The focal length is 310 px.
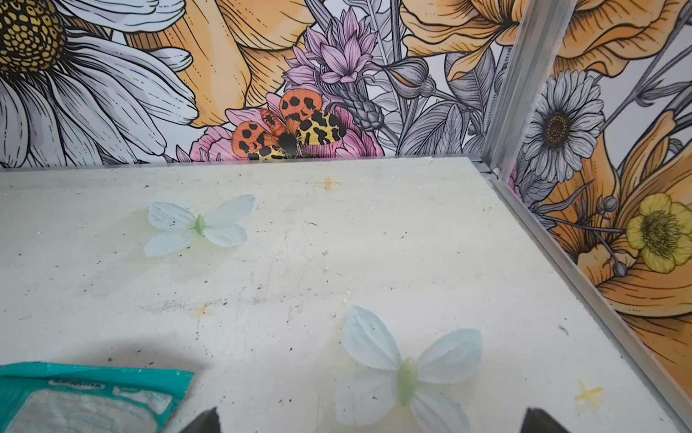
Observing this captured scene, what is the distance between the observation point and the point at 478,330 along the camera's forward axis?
0.222m

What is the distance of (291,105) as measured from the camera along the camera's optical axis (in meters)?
0.421

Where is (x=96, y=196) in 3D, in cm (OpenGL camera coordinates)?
(-26.4, 1.8, -35.5)

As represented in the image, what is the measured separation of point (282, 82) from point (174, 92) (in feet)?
0.414

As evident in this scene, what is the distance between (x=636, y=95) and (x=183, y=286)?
435mm

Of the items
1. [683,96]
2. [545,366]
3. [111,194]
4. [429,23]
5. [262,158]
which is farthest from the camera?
[262,158]

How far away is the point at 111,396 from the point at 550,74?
19.95 inches

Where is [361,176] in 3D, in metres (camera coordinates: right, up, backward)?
(0.022, 0.044, -0.393)

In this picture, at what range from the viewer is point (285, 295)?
0.251 metres

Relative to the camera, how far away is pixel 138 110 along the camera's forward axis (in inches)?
16.03

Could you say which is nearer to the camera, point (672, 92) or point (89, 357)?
point (89, 357)

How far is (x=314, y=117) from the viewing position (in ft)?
1.421

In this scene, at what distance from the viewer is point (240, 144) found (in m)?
0.444

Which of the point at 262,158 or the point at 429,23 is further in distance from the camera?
the point at 262,158

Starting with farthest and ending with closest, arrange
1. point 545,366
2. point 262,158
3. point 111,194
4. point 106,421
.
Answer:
point 262,158, point 111,194, point 545,366, point 106,421

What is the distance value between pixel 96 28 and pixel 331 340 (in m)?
0.384

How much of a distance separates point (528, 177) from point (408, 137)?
17.9 centimetres

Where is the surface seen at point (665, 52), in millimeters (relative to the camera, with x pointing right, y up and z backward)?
(273, 130, -255)

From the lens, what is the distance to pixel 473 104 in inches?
17.46

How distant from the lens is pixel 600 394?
0.183 m

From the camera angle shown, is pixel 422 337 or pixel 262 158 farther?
pixel 262 158

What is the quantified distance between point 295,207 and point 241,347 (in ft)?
0.519

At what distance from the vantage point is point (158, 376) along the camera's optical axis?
17.9 centimetres
